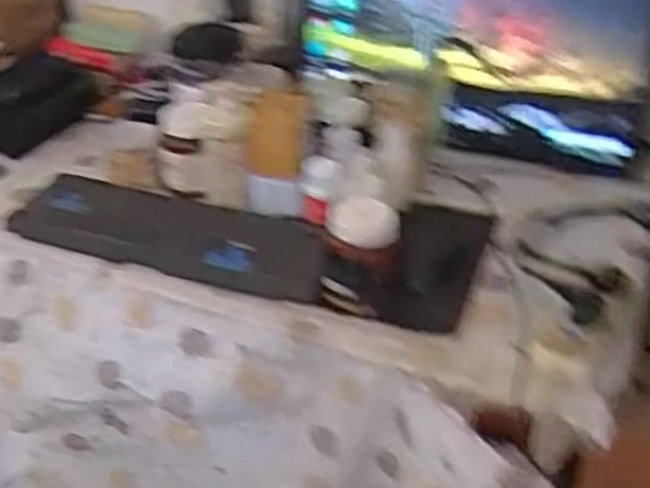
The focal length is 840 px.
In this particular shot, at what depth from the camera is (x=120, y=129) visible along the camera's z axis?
125.5 cm

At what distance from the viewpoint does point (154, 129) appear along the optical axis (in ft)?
3.81

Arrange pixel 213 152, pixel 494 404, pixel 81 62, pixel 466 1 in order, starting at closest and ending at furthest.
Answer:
pixel 494 404 < pixel 213 152 < pixel 466 1 < pixel 81 62

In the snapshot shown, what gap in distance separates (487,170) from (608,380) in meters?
0.49

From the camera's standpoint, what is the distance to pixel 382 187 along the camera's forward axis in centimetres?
99.4

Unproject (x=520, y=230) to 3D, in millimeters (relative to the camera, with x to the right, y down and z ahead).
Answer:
(244, -17, 1100)

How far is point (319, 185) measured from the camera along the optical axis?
40.59 inches

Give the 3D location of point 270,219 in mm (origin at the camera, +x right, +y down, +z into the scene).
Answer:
(-69, -32, 1072)

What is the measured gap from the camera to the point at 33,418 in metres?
1.10

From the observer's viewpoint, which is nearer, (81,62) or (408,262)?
(408,262)

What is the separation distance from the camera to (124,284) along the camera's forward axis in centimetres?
99.0

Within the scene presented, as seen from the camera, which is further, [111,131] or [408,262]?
[111,131]

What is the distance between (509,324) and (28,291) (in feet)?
1.90

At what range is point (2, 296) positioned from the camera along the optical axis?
1.06 meters

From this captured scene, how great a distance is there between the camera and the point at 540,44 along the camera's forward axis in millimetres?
1222

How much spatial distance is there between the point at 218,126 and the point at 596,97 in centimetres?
53.7

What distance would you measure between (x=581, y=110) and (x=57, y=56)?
83.6cm

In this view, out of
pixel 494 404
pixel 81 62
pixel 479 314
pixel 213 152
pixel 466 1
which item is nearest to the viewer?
pixel 494 404

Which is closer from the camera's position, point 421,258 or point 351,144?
point 421,258

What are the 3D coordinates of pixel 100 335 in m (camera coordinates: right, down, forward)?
(-0.269, 0.110, 0.990)

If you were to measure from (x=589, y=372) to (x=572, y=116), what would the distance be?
51.7 cm

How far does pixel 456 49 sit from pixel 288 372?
22.55 inches

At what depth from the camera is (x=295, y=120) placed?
104.6cm
